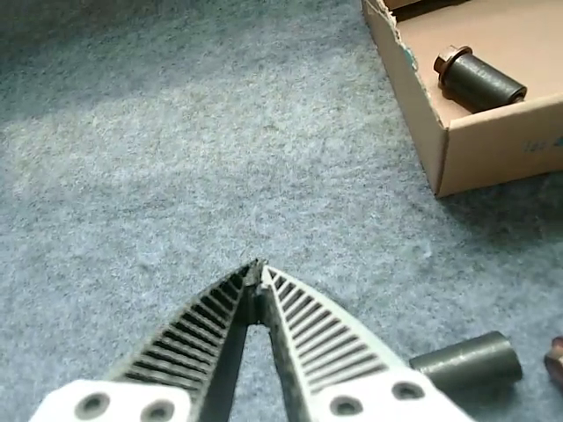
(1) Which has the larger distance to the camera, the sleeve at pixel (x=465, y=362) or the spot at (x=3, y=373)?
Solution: the spot at (x=3, y=373)
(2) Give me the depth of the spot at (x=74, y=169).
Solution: approximately 269 millimetres
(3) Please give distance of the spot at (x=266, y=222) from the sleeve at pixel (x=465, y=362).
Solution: approximately 109 millimetres
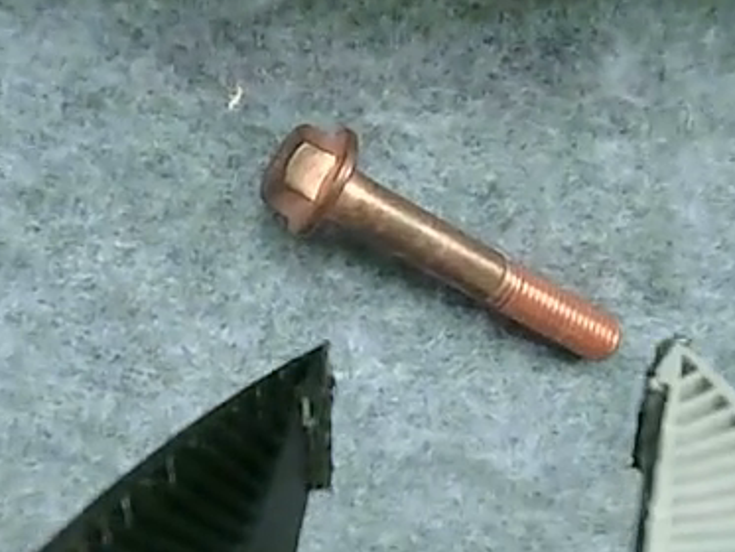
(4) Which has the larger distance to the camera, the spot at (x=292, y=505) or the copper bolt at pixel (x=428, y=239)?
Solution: the copper bolt at pixel (x=428, y=239)
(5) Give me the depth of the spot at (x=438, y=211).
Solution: approximately 167 millimetres
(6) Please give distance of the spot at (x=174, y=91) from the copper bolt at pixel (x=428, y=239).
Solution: approximately 52 millimetres
